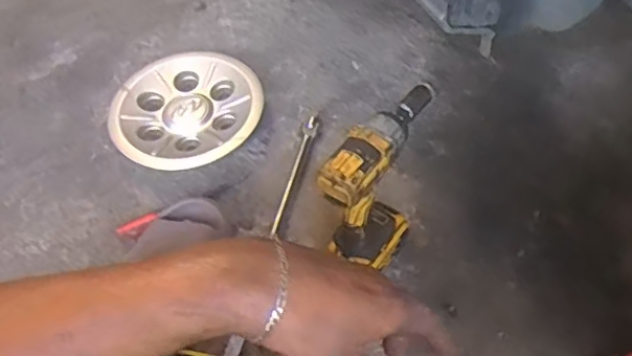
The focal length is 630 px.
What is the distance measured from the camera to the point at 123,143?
1009mm

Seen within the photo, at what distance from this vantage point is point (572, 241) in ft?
3.029

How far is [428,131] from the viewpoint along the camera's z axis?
106.2 cm

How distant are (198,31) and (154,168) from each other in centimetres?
34.5

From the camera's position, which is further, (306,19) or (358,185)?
(306,19)

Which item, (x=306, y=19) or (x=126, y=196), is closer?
(x=126, y=196)

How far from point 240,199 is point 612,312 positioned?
0.559 m

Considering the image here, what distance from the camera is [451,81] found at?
3.703ft

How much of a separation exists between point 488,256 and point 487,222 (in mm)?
62

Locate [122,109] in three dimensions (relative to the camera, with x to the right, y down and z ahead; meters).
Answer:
(-0.323, -0.115, 1.052)

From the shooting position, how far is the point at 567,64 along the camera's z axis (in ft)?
3.875

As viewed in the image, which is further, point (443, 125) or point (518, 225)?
point (443, 125)

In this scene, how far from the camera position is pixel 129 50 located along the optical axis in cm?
124.5

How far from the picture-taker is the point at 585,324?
849 millimetres

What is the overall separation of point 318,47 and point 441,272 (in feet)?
1.635

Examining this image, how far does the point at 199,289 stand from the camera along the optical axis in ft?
1.031

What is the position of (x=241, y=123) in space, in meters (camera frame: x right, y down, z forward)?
(-0.127, -0.093, 1.066)

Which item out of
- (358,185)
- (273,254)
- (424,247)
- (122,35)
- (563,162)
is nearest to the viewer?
(273,254)

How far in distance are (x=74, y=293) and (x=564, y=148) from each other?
0.907 metres

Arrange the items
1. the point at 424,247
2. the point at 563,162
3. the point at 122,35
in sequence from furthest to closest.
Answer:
the point at 122,35
the point at 563,162
the point at 424,247

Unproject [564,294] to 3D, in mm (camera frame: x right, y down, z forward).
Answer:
(346, 163, 877)

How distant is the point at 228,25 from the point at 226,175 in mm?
379

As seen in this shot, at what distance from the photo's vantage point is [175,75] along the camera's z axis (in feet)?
3.612
